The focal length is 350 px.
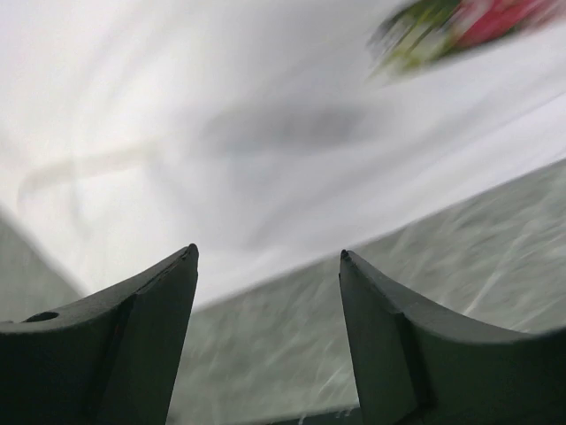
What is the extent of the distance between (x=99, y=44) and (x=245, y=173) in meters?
0.103

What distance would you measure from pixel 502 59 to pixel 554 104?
2.13 inches

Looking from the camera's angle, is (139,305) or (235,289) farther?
(235,289)

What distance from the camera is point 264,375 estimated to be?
0.324 metres

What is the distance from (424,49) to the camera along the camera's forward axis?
19.7 cm

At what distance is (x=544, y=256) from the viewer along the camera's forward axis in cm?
29.5

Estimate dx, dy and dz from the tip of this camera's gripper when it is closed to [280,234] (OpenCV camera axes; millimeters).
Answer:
(5, -4, 97)

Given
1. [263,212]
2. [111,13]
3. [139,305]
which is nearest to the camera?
[139,305]

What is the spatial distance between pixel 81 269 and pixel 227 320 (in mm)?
115

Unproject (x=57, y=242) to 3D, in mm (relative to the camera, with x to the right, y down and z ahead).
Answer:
(-148, 18, 226)

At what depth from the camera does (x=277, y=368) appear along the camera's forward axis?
0.321m

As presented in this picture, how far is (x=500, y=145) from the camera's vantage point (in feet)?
0.770

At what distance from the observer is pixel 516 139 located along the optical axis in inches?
9.21

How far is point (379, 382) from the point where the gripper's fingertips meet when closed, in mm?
73

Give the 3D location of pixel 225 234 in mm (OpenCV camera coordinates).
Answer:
(-39, 13, 240)

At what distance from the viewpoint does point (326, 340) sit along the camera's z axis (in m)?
0.311

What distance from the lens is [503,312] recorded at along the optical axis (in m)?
0.326

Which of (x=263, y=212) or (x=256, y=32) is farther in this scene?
(x=263, y=212)

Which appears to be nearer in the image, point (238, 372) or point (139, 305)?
point (139, 305)

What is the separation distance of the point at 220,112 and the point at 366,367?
6.09 inches

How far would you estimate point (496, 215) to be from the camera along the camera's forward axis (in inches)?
10.44

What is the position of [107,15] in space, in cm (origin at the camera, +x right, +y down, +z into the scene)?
(-8.6, -9.8, 16.9)

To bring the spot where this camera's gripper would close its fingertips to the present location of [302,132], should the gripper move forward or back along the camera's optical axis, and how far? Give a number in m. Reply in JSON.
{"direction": "forward", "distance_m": 0.062}

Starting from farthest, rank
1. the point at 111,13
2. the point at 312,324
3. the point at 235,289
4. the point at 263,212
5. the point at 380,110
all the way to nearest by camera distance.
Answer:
1. the point at 312,324
2. the point at 235,289
3. the point at 263,212
4. the point at 380,110
5. the point at 111,13

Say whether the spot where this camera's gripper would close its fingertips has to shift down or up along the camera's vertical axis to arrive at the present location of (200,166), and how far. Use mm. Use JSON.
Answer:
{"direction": "up", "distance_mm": 47}

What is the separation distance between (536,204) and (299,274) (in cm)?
19.2

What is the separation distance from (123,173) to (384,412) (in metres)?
0.189
